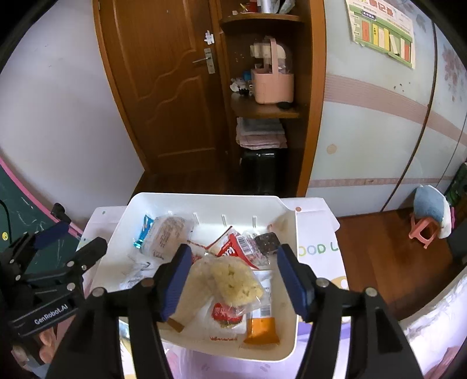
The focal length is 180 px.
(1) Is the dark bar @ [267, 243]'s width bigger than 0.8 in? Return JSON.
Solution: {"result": true}
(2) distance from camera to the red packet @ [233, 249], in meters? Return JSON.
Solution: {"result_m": 0.307}
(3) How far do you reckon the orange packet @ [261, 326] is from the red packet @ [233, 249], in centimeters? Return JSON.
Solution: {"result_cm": 14.3}
